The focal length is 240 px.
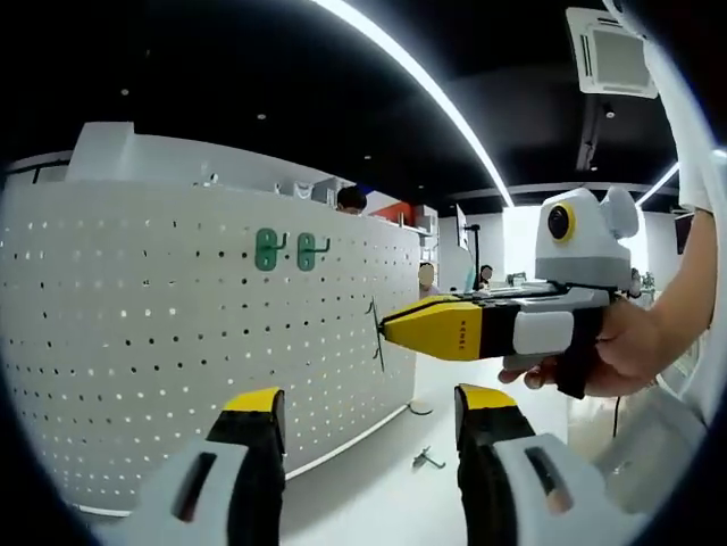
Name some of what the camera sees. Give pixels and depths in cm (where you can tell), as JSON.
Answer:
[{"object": "white pegboard", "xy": [170, 341], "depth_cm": 15.9}, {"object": "table", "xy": [376, 501]}]

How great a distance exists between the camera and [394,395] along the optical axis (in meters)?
0.43

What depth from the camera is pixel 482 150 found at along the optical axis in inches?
100.59

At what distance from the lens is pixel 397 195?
175.71 inches

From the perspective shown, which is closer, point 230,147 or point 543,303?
point 543,303

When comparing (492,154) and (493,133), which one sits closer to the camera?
(493,133)

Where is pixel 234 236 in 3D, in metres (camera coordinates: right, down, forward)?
(-0.130, -0.041, 0.208)

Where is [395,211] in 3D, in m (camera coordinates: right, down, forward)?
(0.560, -1.304, 4.546)

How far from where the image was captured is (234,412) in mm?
72

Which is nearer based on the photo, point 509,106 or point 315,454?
point 315,454

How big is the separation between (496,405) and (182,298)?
24.0cm

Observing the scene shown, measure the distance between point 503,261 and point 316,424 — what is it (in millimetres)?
5476

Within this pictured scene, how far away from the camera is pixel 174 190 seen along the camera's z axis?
0.15 meters

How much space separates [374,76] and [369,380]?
2.43m

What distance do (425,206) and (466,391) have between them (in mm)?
5048

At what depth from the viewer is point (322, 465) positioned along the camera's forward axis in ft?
0.92

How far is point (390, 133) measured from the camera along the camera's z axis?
2.63m

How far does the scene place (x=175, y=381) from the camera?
0.16 metres
